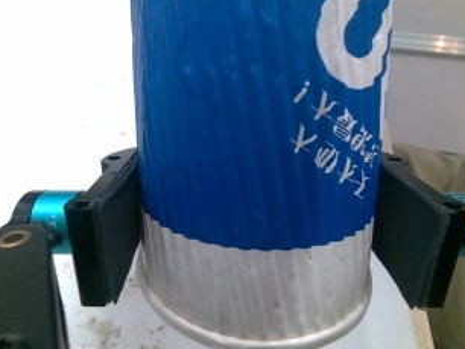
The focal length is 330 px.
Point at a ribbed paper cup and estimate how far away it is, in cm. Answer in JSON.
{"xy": [259, 56], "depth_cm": 6.0}
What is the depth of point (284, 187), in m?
0.067
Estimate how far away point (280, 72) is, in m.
0.060
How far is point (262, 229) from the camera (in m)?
0.069
